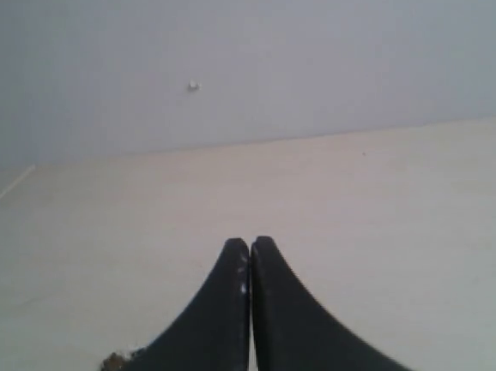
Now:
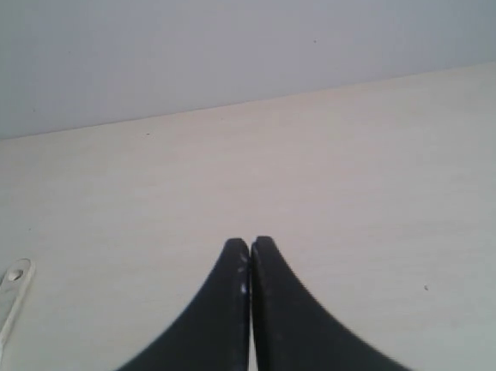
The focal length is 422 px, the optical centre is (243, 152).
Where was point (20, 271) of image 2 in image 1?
hidden
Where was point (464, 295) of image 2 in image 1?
out of view
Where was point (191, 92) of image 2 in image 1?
[415, 109]
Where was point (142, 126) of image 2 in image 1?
[359, 144]
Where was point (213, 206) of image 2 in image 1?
[455, 265]
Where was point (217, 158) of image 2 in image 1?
[453, 199]
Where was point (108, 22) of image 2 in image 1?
[333, 41]
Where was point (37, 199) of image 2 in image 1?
[267, 219]
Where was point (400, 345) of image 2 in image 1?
out of view
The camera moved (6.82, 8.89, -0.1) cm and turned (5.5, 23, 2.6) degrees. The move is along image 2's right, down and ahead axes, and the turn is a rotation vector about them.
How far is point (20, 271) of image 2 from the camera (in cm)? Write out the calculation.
Match in image 1: hidden, so can't triangulate
Depth by eye ≈ 41.7 cm
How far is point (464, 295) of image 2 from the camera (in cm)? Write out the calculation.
Match in image 1: out of view, so can't triangulate
Depth by eye ≈ 32.2 cm
